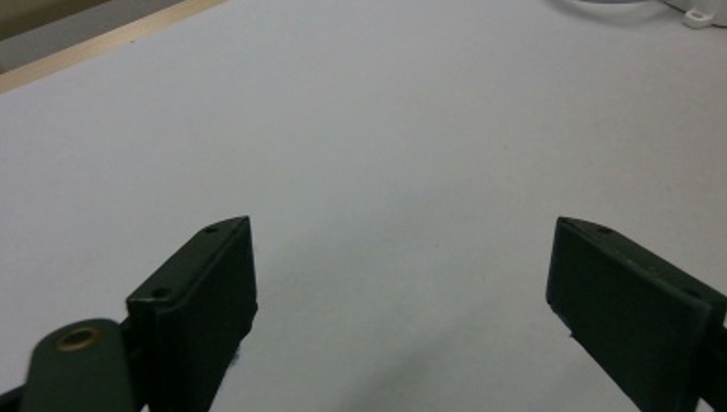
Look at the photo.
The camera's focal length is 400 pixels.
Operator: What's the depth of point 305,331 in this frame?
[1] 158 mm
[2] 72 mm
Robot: 1
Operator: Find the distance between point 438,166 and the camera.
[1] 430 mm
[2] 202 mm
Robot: 2
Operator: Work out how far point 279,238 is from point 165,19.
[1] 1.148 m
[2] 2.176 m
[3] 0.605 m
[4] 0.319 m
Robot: 4
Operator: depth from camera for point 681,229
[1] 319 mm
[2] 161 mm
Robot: 2
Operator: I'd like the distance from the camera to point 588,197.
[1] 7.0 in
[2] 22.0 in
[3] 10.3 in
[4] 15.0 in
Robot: 1
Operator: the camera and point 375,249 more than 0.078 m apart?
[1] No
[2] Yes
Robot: 2
